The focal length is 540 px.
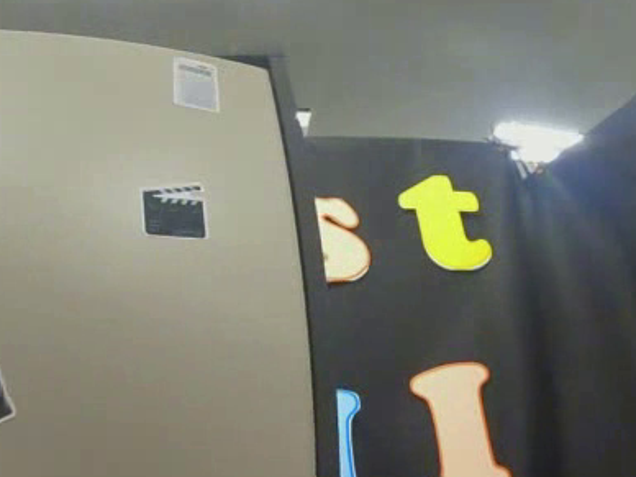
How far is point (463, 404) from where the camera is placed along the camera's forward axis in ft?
3.137

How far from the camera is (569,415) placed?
94.7 cm

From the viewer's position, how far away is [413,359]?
993 millimetres

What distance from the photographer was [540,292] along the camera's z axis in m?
1.139

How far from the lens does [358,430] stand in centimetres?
88.0

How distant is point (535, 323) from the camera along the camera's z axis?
43.49 inches

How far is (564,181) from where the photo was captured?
119.5 cm

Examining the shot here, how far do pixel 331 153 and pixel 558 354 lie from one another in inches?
29.43

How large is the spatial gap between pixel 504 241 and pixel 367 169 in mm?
381

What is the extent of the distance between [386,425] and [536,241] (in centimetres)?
64.5

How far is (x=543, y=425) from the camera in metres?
0.964

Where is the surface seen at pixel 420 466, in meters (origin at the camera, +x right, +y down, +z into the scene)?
(0.209, 0.446, 0.863)

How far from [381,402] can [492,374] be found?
0.864ft

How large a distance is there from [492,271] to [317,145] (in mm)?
546

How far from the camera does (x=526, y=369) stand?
1035 millimetres

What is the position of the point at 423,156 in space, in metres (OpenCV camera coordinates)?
(0.288, -0.255, 1.382)

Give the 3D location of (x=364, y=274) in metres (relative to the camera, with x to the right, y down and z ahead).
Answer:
(0.098, 0.082, 1.099)
